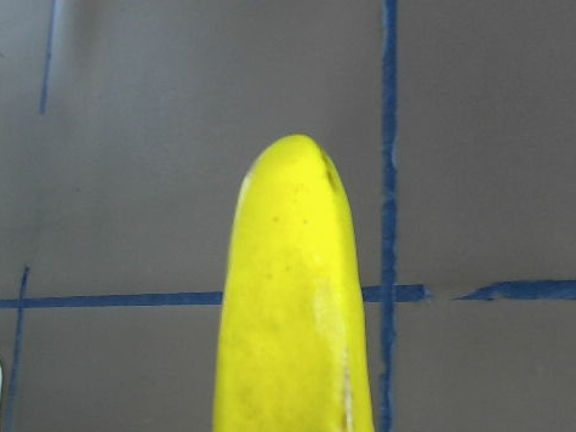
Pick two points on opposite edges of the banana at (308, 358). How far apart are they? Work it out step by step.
True size ≈ 3.2 cm
Endpoints: (217, 358), (365, 358)
Apparent size = 365 - 217 = 148 px
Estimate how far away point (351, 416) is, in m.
0.11
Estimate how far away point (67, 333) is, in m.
0.53
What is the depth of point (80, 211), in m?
0.55
